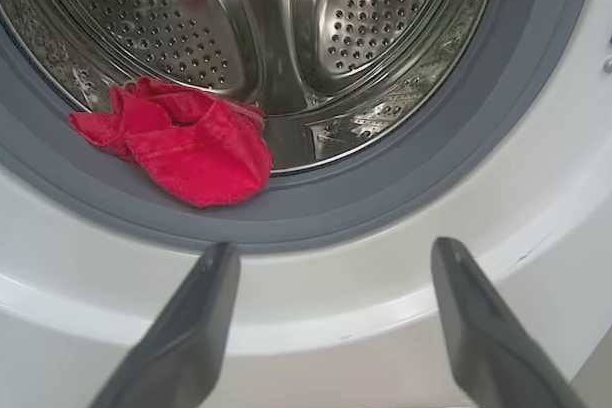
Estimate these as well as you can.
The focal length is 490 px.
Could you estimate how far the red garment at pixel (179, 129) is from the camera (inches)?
It's roughly 12.8 inches from the lens.
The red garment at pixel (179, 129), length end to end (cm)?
13.0 centimetres.
